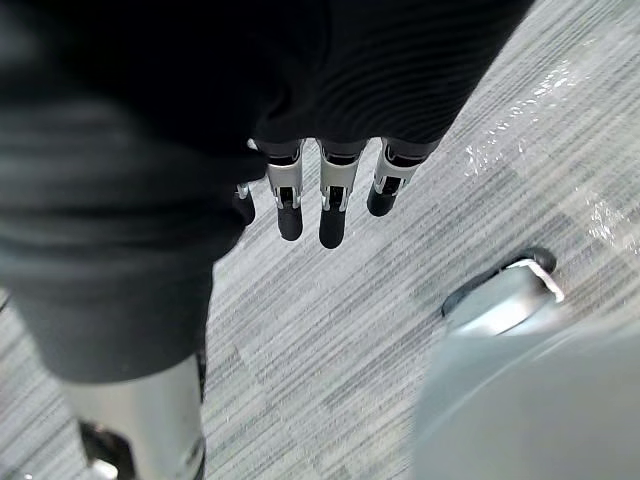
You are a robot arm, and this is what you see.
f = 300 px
| pixel column 282, row 151 depth from viewpoint | 0.109 m |
| pixel column 66, row 451 / pixel column 282, row 151 distance | 0.969 m |
| pixel column 219, row 454 camera depth | 0.590 m |
| pixel column 66, row 451 range from camera | 0.702 m |
| pixel column 294, row 388 range from camera | 0.559 m |
| range to pixel column 578, row 73 | 0.468 m |
| measured distance pixel column 277, row 301 to pixel column 219, row 454 | 0.322 m |
| range to pixel column 277, row 301 | 0.587 m |
